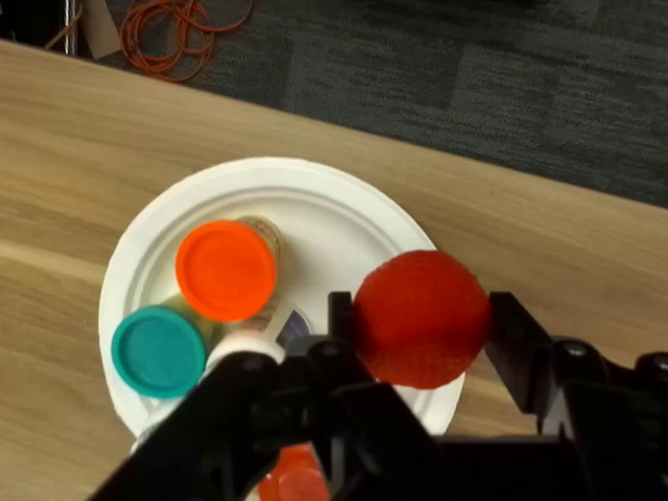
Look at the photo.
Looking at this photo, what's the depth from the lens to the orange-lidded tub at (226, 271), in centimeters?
25.2 centimeters
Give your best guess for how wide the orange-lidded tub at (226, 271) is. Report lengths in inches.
2.0 inches
